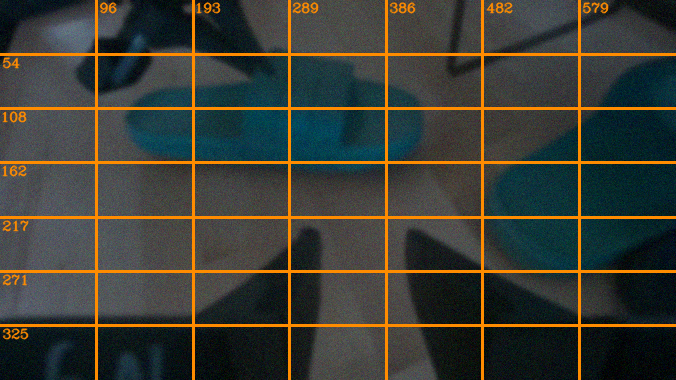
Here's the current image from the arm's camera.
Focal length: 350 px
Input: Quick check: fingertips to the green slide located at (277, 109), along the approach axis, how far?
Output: 15.8 cm
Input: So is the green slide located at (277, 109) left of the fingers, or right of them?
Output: left
